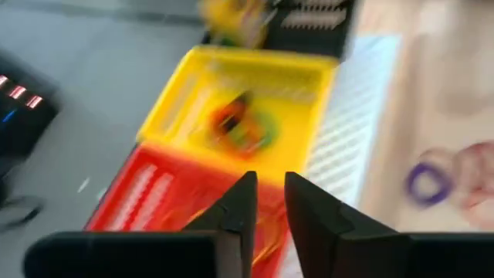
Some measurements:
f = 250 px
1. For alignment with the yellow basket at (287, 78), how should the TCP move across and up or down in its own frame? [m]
Right 0.026 meters and up 0.030 meters
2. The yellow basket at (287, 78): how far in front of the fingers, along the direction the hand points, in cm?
15.0 centimeters
